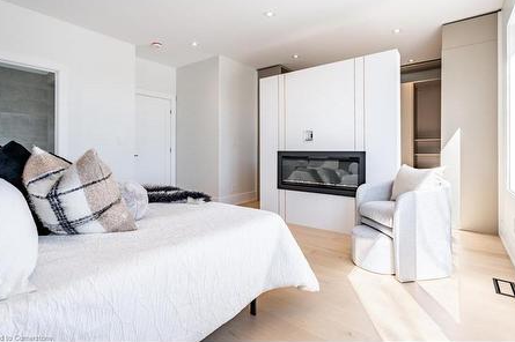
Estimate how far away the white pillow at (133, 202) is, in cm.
152.8
